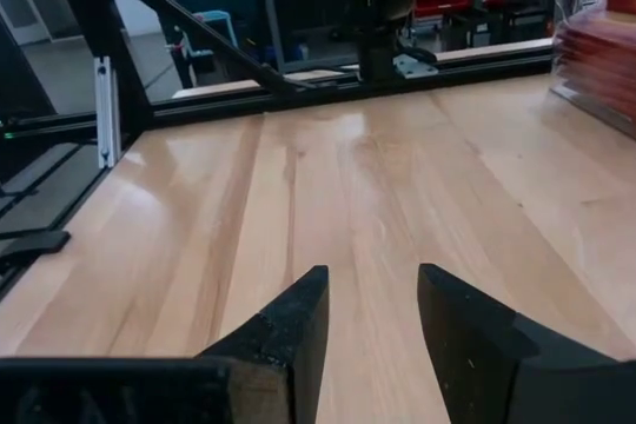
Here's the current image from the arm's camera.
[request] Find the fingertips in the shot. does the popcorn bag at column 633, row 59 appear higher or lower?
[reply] The popcorn bag at column 633, row 59 is higher in the shot.
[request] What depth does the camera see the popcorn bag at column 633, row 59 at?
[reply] It's 34.9 cm away.
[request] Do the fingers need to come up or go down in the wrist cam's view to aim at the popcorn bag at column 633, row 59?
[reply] Up, in its own frame.
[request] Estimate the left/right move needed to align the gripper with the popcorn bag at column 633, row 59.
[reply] Looks like 26.2 cm right.
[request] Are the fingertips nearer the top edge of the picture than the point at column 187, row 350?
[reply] Yes.
